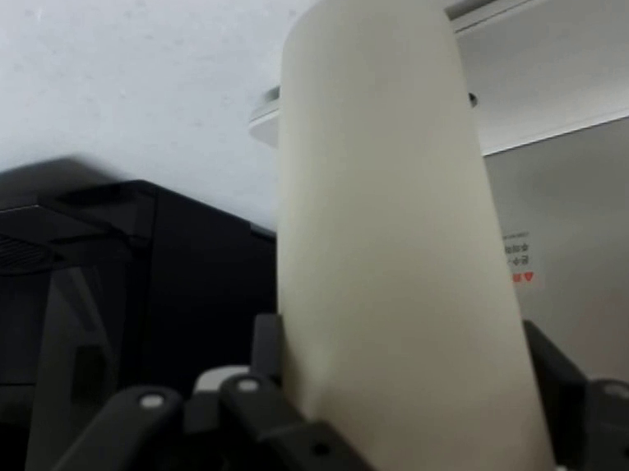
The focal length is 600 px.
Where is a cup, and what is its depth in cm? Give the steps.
Position in the image: (385, 223)
Opposite edges: (277, 276), (499, 225)
Size in pixels = sqrt((499 - 277)^2 + (276 - 225)^2) = 228 px
Physical size: about 5.7 cm
Depth = focal length * physical size / size in pixels = 600 * 5.7 / 228 = 15.0 cm
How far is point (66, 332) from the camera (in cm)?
41.7
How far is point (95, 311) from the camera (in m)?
0.41
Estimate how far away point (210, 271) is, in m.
0.45
